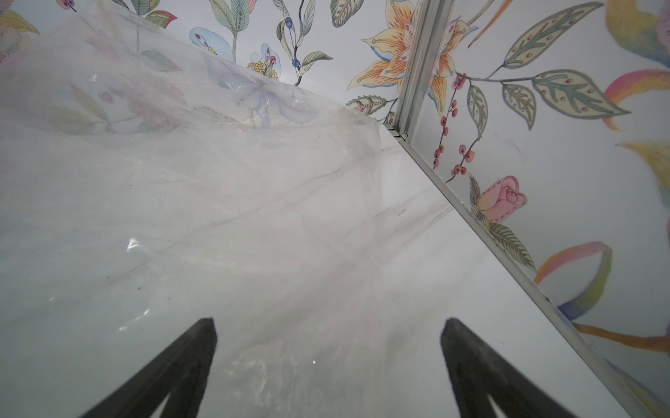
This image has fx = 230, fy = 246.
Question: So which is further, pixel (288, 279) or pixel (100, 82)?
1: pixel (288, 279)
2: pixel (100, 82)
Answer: 2: pixel (100, 82)

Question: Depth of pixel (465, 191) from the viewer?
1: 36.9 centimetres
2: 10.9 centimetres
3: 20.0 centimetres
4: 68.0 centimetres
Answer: 1: 36.9 centimetres

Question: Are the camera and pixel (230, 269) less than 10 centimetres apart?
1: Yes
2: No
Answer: 2: No

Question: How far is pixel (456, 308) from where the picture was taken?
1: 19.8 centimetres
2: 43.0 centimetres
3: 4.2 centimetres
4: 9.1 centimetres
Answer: 1: 19.8 centimetres

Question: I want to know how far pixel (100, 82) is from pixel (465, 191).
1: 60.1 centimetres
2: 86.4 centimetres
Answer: 1: 60.1 centimetres

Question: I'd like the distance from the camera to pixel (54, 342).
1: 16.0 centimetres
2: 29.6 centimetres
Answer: 1: 16.0 centimetres

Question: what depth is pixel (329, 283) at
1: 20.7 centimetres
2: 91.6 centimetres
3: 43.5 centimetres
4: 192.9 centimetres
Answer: 1: 20.7 centimetres

